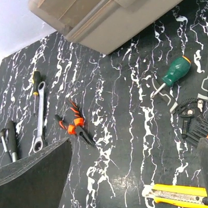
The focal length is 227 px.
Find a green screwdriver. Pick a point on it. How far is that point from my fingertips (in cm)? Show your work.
Where the fingertips would meet: pixel (125, 140), depth ≈ 14.9 cm
Green screwdriver: pixel (173, 72), depth ≈ 41.8 cm
Ahead = object depth - fingertip depth = 41.8 - 14.9 = 26.9 cm
Right of the fingertips ≈ 7.5 cm
Down from the fingertips ≈ -9.3 cm
Straight-line distance = sqrt(ahead^2 + right^2 + down^2) = sqrt(26.9^2 + 7.5^2 + (-9.3)^2) = 29.4 cm
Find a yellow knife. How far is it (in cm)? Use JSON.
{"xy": [179, 196], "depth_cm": 34.3}
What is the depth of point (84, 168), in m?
0.480
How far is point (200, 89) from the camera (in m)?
0.405
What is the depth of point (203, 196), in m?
0.326
